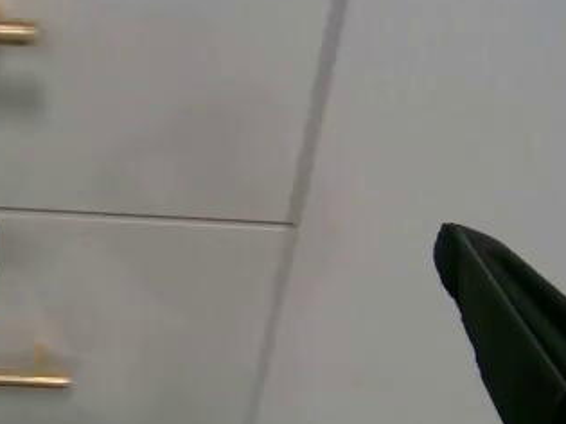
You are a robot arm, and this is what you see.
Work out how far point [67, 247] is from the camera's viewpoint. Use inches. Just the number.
13.1
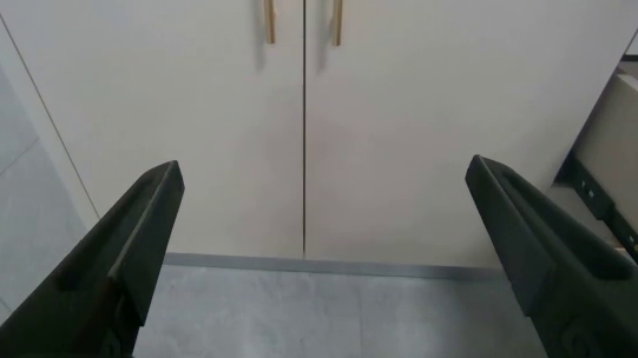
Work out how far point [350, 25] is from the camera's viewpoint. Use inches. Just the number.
19.3
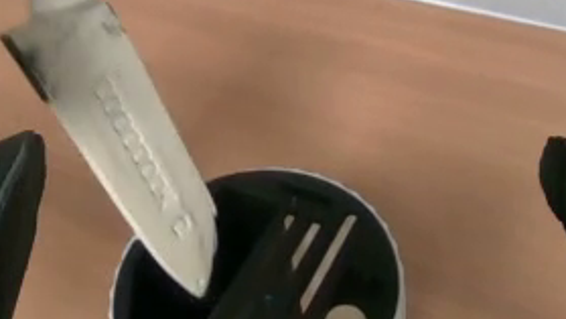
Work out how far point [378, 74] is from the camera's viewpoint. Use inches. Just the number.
28.4
